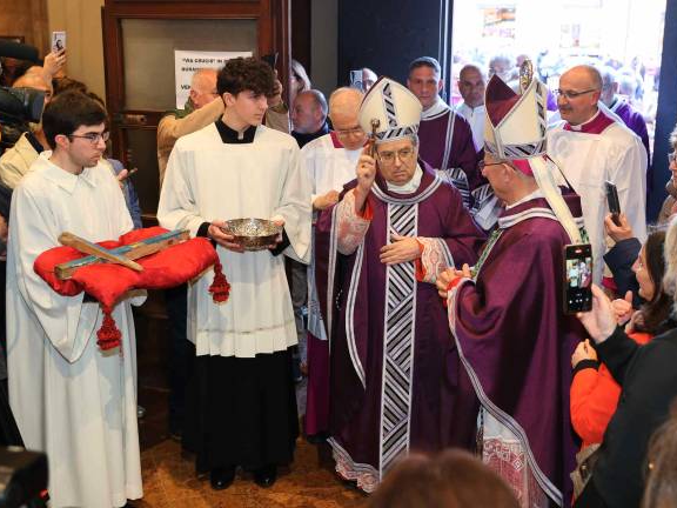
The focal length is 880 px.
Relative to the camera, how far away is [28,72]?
4.88 meters

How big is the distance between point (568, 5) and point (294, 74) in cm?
359

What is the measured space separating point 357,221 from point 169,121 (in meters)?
1.47

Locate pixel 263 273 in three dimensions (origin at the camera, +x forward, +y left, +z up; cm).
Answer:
(379, 32, -8)

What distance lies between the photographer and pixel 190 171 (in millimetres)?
3770

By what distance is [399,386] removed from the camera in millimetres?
3649

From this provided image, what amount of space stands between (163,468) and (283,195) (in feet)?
4.67

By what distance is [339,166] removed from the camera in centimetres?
455

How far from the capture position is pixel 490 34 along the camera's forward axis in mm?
8506

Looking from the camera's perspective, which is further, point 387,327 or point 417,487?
point 387,327

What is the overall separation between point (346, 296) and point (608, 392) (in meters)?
1.64

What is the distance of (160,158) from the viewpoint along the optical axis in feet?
15.3

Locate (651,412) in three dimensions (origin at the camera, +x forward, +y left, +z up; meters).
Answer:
(1.90, -0.68, -0.34)

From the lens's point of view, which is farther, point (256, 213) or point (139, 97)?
point (139, 97)

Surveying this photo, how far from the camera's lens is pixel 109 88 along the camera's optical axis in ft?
16.8

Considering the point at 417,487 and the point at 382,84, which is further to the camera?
the point at 382,84

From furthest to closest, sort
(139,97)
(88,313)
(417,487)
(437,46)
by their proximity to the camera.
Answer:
(437,46), (139,97), (88,313), (417,487)

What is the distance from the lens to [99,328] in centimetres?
329

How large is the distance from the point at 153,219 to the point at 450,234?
221 centimetres

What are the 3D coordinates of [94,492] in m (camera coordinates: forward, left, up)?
(3.39, 0.94, -0.92)

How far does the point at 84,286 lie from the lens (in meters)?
3.00

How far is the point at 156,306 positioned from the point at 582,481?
3.06m

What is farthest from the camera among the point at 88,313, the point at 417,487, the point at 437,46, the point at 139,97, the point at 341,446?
the point at 437,46
